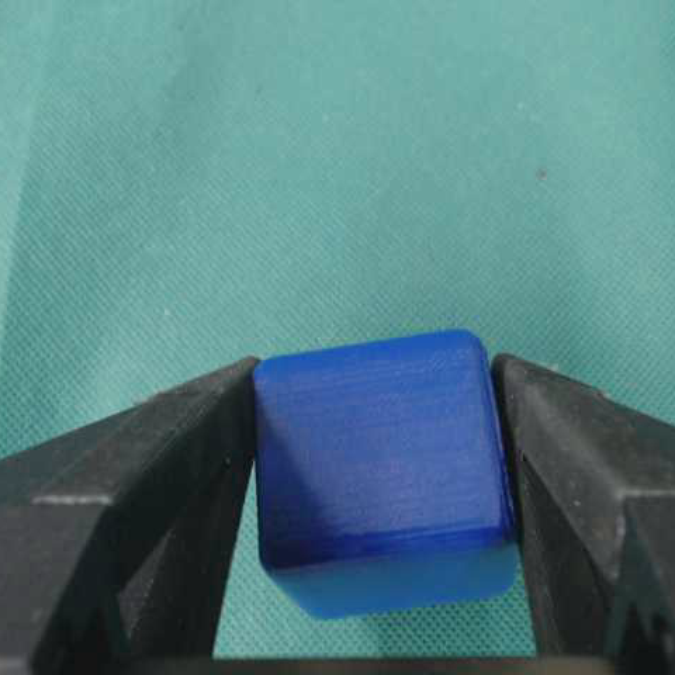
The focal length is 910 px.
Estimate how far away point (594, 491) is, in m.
0.101
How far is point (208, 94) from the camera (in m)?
0.226
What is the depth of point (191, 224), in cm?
21.6
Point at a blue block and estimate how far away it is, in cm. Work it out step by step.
Pixel: (384, 499)
Edges: (257, 492), (504, 459)
Span in the image = √((504 − 257)² + (492 − 459)²) = 249 px
Real span ≈ 3.7 cm
Distance = focal length × real span / span in the image = 910 × 3.7 / 249 = 13.5 cm
